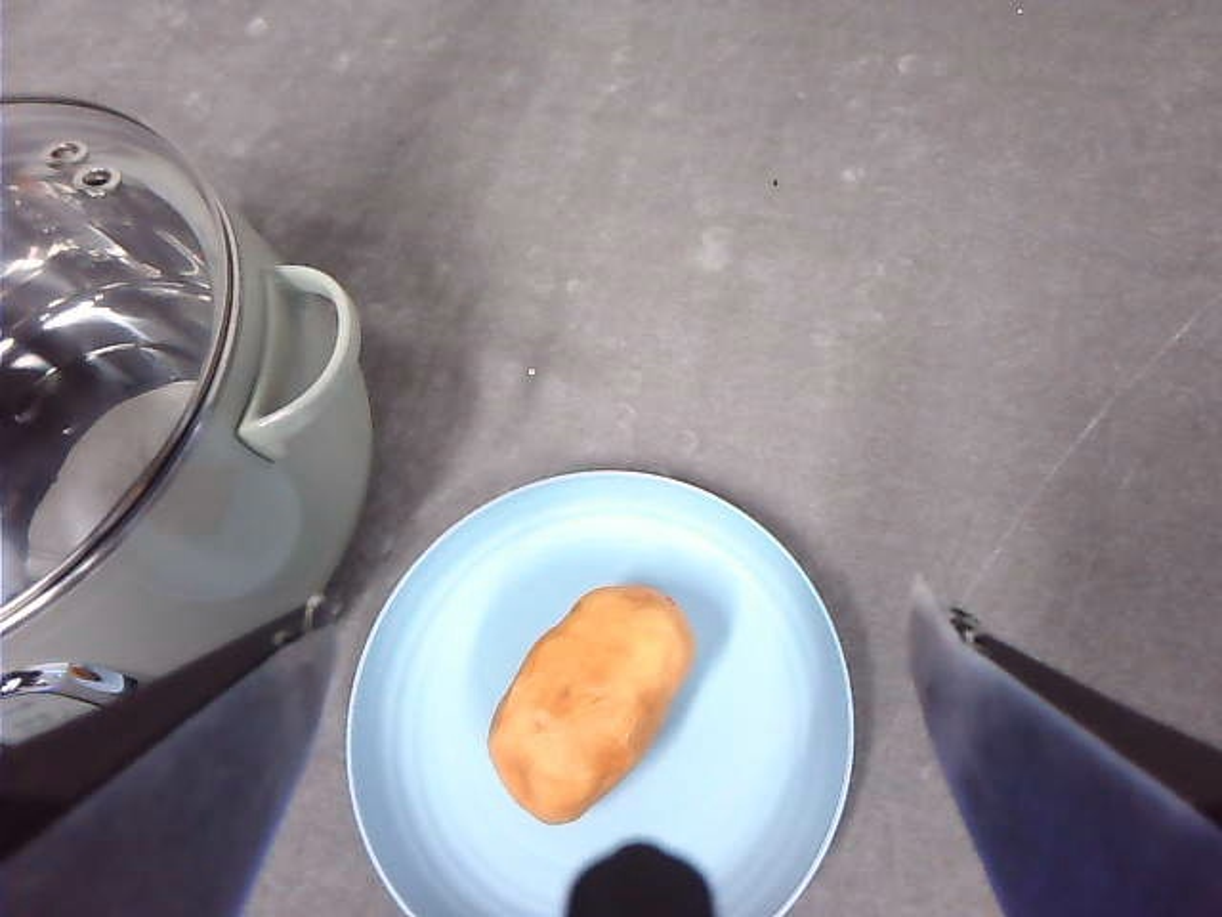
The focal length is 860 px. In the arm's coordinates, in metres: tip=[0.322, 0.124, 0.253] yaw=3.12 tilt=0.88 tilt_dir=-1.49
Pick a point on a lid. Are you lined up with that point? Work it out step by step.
Lid: at (111, 230)
Where the gripper would land if it went straight down: (691, 812)
Offset right in the picture ~ -0.236 m
Offset up in the picture ~ 0.221 m
Picture right, in the arm's axes = (cos(yaw), sin(yaw)) = (cos(3.12), sin(3.12)) = (-1.000, 0.022)
Picture up, in the arm's axes = (-sin(yaw), cos(yaw)) = (-0.022, -1.000)
Move = offset right * picture right + offset up * picture up = -0.236 * (-1.000, 0.022) + 0.221 * (-0.022, -1.000) = (0.231, -0.226) m
Target = tip + move = (0.322, 0.124) + (0.231, -0.226) = (0.553, -0.102) m
Length of the move = sqrt(0.231**2 + (-0.226)**2) = 0.323 m
Lined up (within 0.02 m)? 0.323 >= 0.02, so no
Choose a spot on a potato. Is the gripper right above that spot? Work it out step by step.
Potato: at (583, 707)
Where the gripper would land if it went straight down: (691, 812)
Offset right in the picture ~ -0.035 m
Offset up in the picture ~ 0.028 m
Picture right, in the arm's axes = (cos(yaw), sin(yaw)) = (cos(3.12), sin(3.12)) = (-1.000, 0.022)
Picture up, in the arm's axes = (-sin(yaw), cos(yaw)) = (-0.022, -1.000)
Move = offset right * picture right + offset up * picture up = -0.035 * (-1.000, 0.022) + 0.028 * (-0.022, -1.000) = (0.034, -0.029) m
Target = tip + move = (0.322, 0.124) + (0.034, -0.029) = (0.356, 0.095) m
Length of the move = sqrt(0.034**2 + (-0.029)**2) = 0.045 m
Lined up (within 0.02 m)? 0.045 >= 0.02, so no
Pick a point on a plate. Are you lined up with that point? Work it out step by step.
Plate: at (739, 784)
Where the gripper would land if it went straight down: (691, 812)
Offset right in the picture ~ 0.020 m
Offset up in the picture ~ 0.010 m
Picture right, in the arm's axes = (cos(yaw), sin(yaw)) = (cos(3.12), sin(3.12)) = (-1.000, 0.022)
Picture up, in the arm's axes = (-sin(yaw), cos(yaw)) = (-0.022, -1.000)
Move = offset right * picture right + offset up * picture up = 0.020 * (-1.000, 0.022) + 0.010 * (-0.022, -1.000) = (-0.020, -0.010) m
Target = tip + move = (0.322, 0.124) + (-0.020, -0.010) = (0.302, 0.114) m
Length of the move = sqrt((-0.020)**2 + (-0.010)**2) = 0.022 m
Lined up (within 0.02 m)? 0.022 >= 0.02, so no
